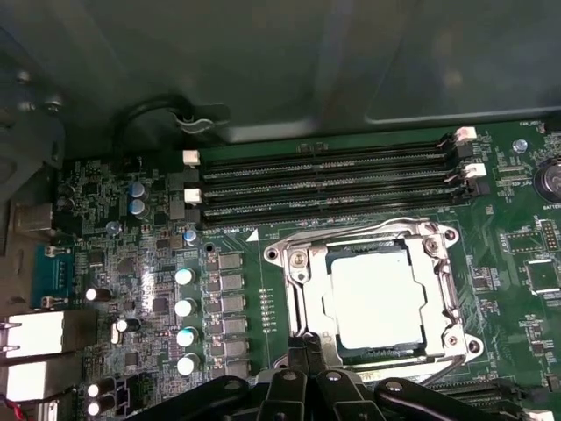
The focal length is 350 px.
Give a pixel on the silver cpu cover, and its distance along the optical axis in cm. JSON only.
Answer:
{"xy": [443, 280], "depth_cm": 17.1}

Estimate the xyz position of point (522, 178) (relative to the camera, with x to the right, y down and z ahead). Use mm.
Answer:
(135, -20, 191)

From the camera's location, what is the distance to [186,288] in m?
0.17

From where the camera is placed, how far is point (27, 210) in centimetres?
15.7

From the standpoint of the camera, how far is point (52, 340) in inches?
5.53

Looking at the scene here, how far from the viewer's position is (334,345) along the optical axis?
0.534 ft

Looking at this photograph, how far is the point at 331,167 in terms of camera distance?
18.9cm

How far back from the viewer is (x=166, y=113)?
162 mm

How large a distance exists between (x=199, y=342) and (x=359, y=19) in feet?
0.51

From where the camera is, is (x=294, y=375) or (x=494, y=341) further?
(x=494, y=341)

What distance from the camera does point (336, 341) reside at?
0.16 m

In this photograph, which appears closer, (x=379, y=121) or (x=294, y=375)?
(x=294, y=375)

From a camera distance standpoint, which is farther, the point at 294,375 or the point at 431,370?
the point at 431,370

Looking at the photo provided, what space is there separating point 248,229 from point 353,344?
0.250ft

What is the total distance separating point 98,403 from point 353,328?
4.67 inches

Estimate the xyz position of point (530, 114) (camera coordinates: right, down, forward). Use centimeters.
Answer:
(14.4, -5.8, 19.7)

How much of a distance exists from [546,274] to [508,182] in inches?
2.04

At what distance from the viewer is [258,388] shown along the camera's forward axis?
108 mm
